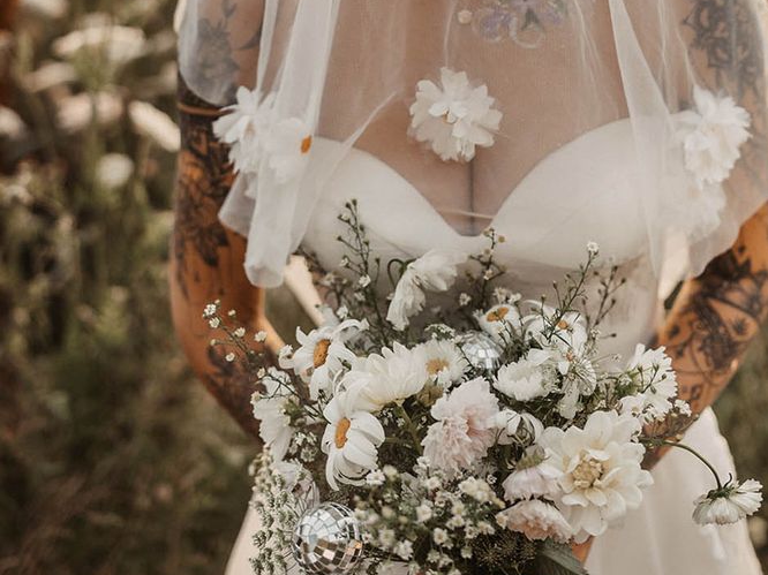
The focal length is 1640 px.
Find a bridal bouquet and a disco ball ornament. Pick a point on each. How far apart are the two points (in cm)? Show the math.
Bridal bouquet: pixel (454, 428), depth ≈ 110.6 cm
Disco ball ornament: pixel (329, 541), depth ≈ 112.2 cm
Gap across the image ≈ 11.7 cm
Depth gap = 112.2 - 110.6 = 1.6 cm
Total distance = sqrt(gap across the image^2 + depth gap^2) = sqrt(11.7^2 + 1.6^2) = 11.8 cm
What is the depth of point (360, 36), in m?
1.388
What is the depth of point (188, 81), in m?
1.434
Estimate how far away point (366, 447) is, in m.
1.112
